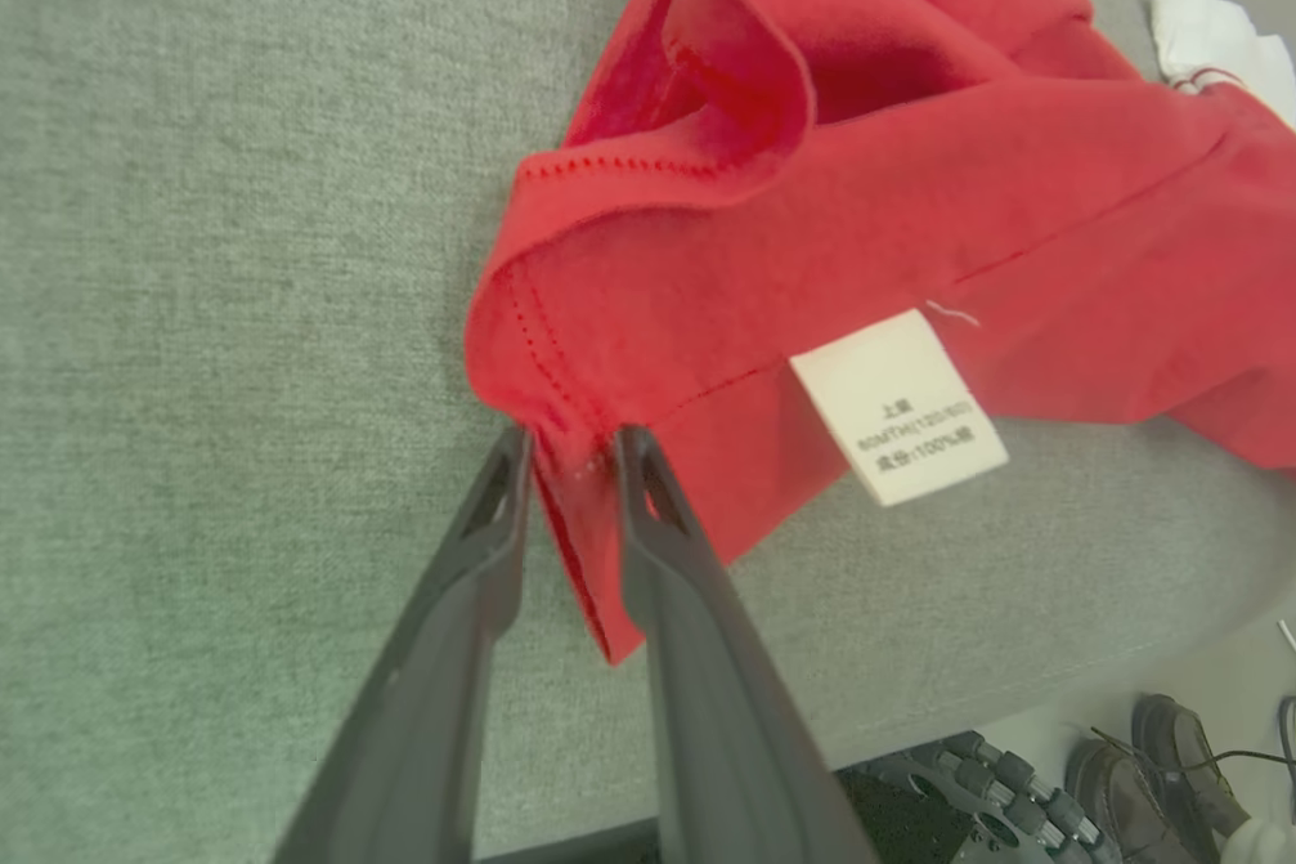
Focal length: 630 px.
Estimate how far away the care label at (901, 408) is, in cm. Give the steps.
Real size ~ 2.5 cm
Opposite edges: (839, 444), (959, 376)
Size in pixels = sqrt((959 - 839)**2 + (444 - 376)**2) = 138 px
Depth = focal length * real size / size in pixels = 630 * 2.5 / 138 = 11.4 cm
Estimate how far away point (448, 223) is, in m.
0.113
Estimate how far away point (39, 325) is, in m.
0.091
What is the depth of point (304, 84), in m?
0.106
